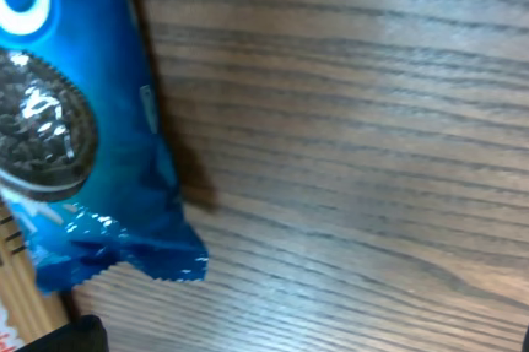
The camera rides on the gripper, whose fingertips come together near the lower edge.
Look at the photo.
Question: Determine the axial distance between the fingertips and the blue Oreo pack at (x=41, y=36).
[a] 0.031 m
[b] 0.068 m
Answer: [a] 0.031 m

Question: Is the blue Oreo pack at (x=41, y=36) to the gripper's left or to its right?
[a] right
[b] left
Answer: [b] left

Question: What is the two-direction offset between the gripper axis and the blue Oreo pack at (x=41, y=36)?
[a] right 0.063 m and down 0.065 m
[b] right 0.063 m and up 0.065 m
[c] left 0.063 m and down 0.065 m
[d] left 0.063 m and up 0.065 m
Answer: [d] left 0.063 m and up 0.065 m

